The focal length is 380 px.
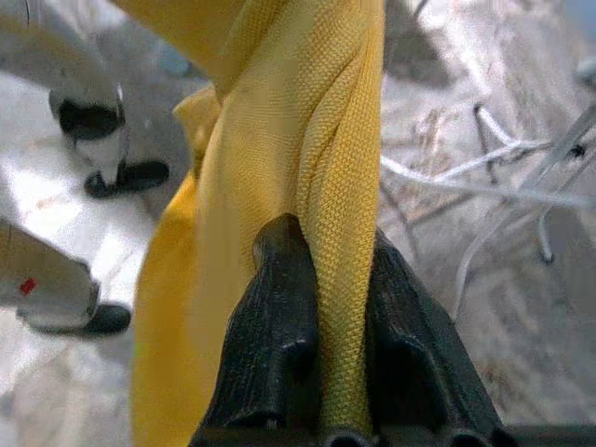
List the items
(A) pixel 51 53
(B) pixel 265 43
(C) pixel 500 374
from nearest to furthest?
(B) pixel 265 43
(A) pixel 51 53
(C) pixel 500 374

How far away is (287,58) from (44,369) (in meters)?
0.926

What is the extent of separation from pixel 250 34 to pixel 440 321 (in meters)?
0.093

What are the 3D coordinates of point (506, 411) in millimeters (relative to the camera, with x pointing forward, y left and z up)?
(1067, -595, -546)

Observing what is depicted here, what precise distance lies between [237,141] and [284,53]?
0.033 m

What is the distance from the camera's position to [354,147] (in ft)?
0.233

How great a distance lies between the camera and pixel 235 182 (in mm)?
113

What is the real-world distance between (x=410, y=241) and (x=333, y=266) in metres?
1.089

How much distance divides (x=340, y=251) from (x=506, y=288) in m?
1.299

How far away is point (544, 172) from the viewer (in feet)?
2.646

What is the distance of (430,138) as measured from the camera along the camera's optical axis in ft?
4.009

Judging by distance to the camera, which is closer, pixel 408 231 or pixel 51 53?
pixel 51 53

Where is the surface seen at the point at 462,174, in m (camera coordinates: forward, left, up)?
(1.222, -0.537, 0.144)

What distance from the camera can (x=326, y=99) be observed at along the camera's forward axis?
76 millimetres

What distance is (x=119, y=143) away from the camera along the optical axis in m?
0.623

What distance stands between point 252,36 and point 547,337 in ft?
4.592

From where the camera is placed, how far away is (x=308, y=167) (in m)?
0.074

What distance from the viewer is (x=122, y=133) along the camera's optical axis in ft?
1.974

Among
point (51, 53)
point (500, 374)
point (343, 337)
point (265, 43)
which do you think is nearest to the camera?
point (343, 337)

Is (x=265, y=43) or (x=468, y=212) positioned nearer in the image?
(x=265, y=43)

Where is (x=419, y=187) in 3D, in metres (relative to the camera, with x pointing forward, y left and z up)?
(1.163, -0.378, 0.096)

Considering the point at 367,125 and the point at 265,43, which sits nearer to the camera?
the point at 367,125

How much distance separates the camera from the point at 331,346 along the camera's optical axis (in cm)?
6.2
